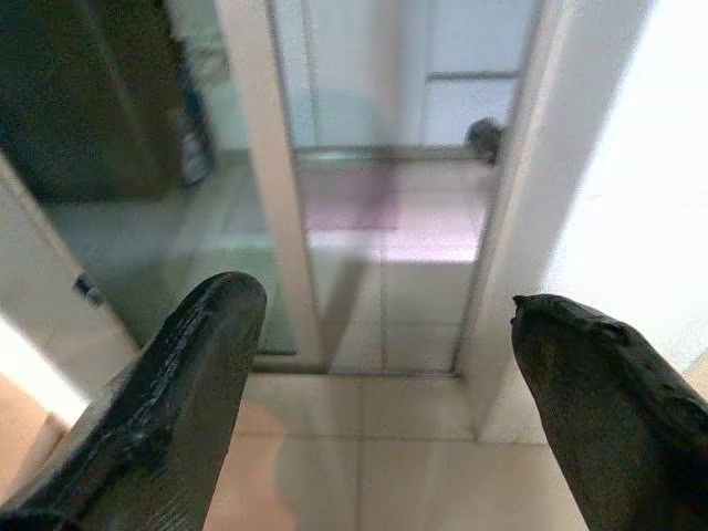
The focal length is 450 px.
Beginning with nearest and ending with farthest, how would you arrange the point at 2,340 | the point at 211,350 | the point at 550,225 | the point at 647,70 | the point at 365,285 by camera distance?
the point at 211,350 → the point at 647,70 → the point at 550,225 → the point at 2,340 → the point at 365,285

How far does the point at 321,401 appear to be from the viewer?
34.28 inches

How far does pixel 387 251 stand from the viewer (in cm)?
112.7

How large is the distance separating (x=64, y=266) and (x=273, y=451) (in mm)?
476

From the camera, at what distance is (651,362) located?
0.069m

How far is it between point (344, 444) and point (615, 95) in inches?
27.88

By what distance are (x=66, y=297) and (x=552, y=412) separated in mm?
790

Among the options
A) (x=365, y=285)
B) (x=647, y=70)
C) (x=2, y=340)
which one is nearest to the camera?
(x=647, y=70)

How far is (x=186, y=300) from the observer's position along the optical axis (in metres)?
0.081

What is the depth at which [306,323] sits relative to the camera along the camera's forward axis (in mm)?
829

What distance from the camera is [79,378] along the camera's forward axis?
0.740 metres

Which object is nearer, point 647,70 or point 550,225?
point 647,70

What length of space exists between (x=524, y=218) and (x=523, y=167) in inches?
2.35

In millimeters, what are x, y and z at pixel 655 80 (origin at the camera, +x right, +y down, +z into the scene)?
(216, -129, 324)

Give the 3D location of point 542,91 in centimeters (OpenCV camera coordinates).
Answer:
(19.6, -17.6, 47.1)

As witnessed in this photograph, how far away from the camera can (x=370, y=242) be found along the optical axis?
115.4 cm

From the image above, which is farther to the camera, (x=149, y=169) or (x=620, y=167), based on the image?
(x=149, y=169)

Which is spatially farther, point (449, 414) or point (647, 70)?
point (449, 414)

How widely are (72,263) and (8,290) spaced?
0.116m

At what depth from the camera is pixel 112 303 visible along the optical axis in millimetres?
810

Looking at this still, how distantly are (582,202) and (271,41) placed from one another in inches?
13.75

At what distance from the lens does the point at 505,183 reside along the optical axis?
57.5 cm

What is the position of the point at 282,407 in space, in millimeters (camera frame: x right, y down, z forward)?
(-141, 287, 868)
